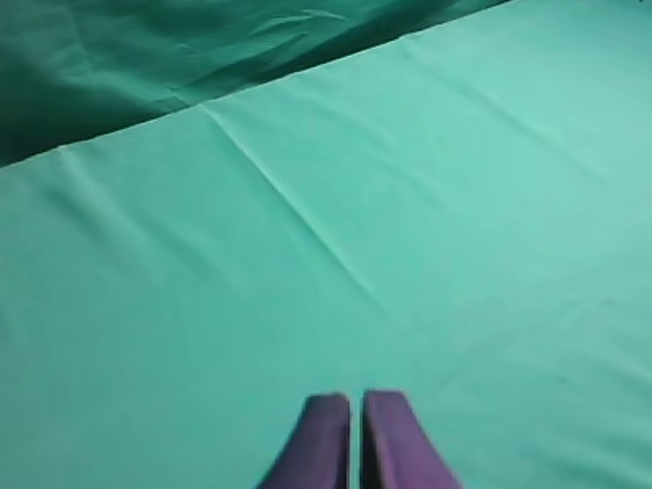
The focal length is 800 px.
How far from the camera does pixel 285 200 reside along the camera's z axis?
55.7cm

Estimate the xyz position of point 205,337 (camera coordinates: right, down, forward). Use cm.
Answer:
(-7.2, 5.5, 47.9)

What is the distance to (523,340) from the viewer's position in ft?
1.574

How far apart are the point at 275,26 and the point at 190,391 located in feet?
1.091

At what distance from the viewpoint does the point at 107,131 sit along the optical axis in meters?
0.622

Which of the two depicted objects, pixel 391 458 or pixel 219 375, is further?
pixel 219 375

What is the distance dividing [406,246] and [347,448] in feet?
1.428

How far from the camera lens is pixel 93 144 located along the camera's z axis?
1.935ft

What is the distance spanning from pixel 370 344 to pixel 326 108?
22.5 cm

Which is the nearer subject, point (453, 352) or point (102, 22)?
point (453, 352)

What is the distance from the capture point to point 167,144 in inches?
23.30

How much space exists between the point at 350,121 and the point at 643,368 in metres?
0.280

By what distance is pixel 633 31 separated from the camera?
728 mm

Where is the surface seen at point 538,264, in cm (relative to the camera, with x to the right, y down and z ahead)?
(13.9, 1.3, 52.2)

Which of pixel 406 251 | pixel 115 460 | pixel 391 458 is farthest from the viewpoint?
pixel 406 251

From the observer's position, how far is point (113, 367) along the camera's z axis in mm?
464

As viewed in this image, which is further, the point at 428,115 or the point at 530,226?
the point at 428,115

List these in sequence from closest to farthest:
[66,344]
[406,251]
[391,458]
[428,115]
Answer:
[391,458] < [66,344] < [406,251] < [428,115]

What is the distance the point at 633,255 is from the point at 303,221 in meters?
0.221

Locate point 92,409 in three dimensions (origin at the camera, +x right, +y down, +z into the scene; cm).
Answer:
(-12.8, 9.0, 44.5)

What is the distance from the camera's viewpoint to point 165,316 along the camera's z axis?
0.489 meters

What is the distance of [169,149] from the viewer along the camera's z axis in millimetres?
588

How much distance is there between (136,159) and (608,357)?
1.136 ft
